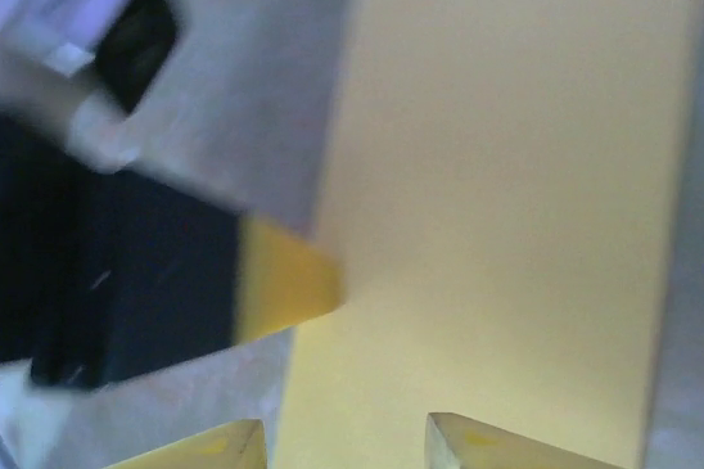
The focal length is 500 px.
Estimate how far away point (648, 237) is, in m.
0.13
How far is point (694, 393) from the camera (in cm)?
12.0
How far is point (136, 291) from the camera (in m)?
0.13
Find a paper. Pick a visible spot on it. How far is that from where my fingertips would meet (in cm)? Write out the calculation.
Where the fingertips would meet: pixel (344, 439), depth ≈ 9.3 cm
Paper: pixel (511, 192), depth ≈ 15.6 cm
Ahead = object depth - fingertip depth = 15.6 - 9.3 = 6.3 cm
Right of the fingertips ≈ 5.4 cm
Down from the fingertips ≈ -5.3 cm
Distance = √(ahead² + right² + down²) = √(6.3² + 5.4² + (-5.3)²) = 9.8 cm
